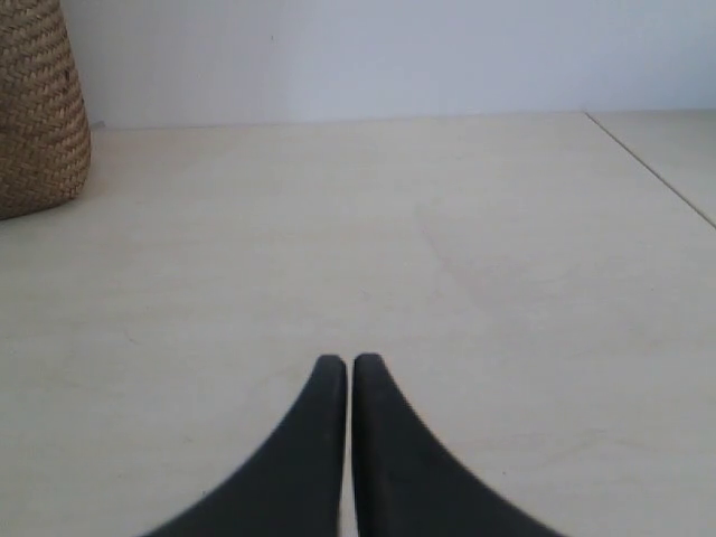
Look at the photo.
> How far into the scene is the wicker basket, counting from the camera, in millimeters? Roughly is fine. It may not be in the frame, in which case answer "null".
456 mm.
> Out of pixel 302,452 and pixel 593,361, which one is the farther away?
Pixel 593,361.
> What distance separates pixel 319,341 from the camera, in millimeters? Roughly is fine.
371 mm.
